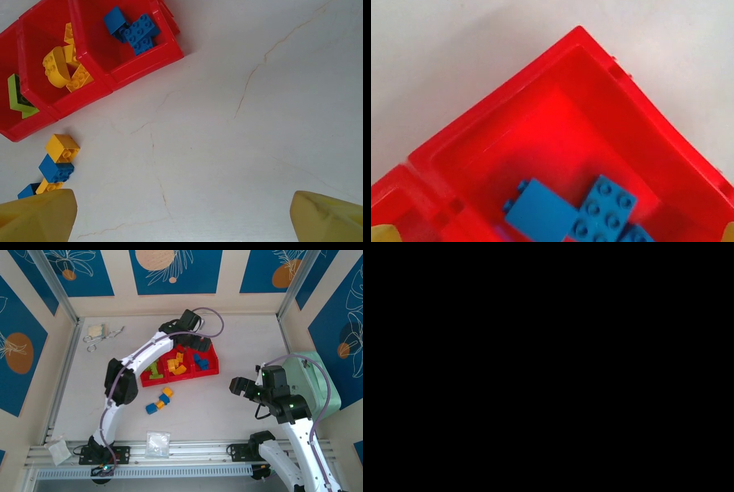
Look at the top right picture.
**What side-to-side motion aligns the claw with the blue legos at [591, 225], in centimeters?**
2.2 centimeters to the right to line up with the blue legos at [591, 225].

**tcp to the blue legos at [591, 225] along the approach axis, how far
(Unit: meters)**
0.097 meters.

